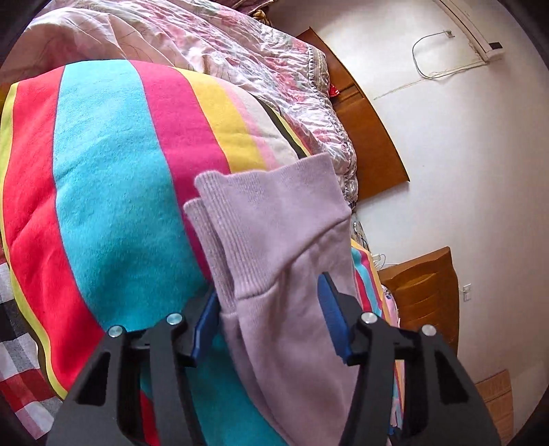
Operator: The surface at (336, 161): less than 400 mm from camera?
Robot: no
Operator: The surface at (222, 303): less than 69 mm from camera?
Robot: no
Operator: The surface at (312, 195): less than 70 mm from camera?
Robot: no
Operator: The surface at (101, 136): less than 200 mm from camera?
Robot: yes
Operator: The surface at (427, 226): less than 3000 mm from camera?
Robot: yes
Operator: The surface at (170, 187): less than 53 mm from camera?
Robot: no
